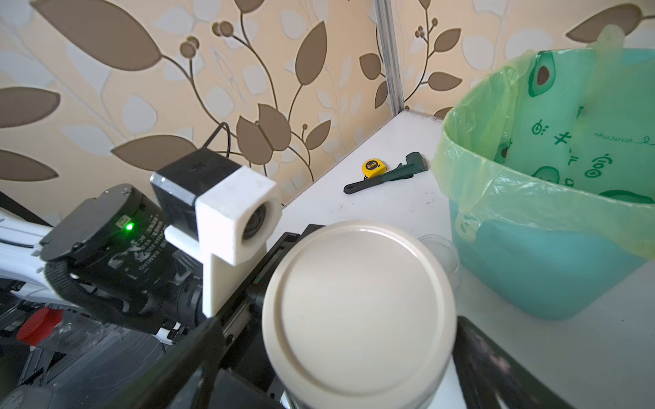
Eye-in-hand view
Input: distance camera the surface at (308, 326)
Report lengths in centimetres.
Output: 9.8 centimetres
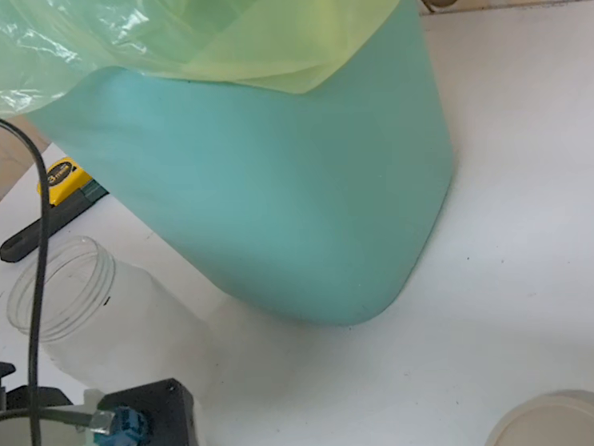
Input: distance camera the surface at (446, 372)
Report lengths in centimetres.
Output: 32.8 centimetres
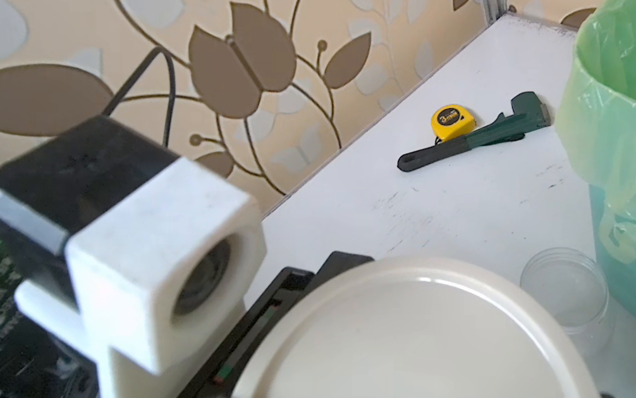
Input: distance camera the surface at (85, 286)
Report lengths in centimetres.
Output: 9.6 centimetres
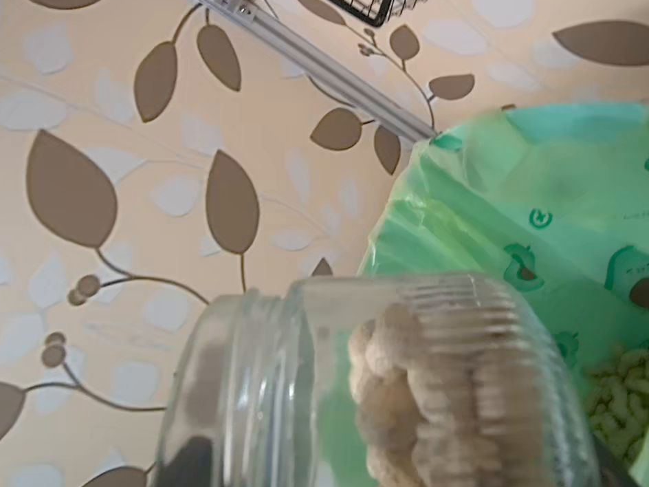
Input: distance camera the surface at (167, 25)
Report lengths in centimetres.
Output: 68.6 centimetres
